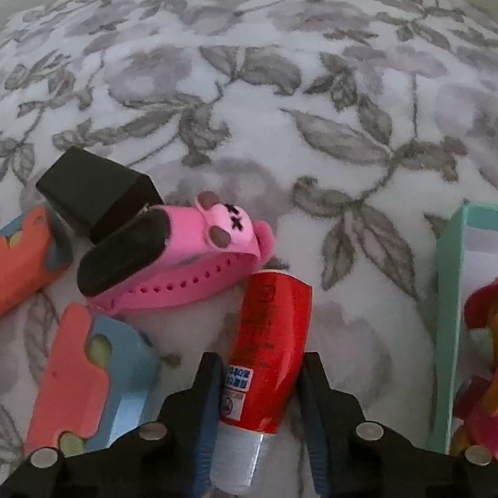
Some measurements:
> For grasp planning: is the width of the red tube more than 0.9 cm? (yes/no)
yes
> How must the black charger at (x=98, y=197) translate in the camera frame (left/right, up/down, forward/back) to arrive where the red tube at (x=267, y=342) is? No need to be exact.
right: 6 cm, down: 5 cm, back: 1 cm
